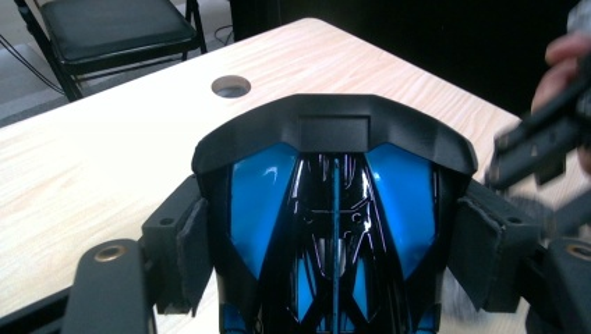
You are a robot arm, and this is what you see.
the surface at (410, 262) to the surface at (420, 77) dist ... 427 mm
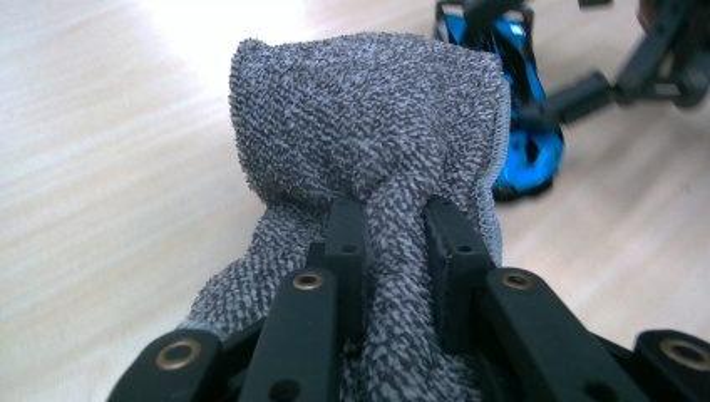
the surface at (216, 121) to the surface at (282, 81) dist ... 143 mm
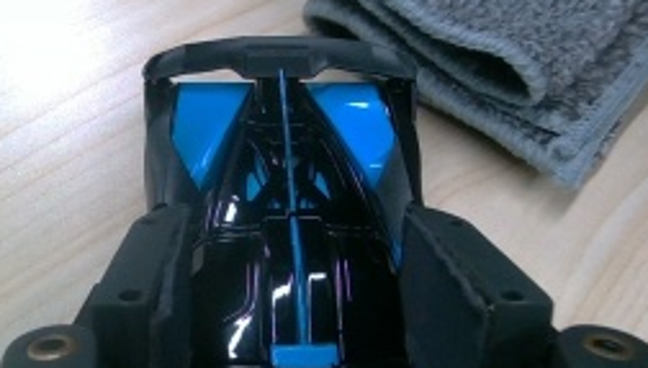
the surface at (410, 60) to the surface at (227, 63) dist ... 42 mm
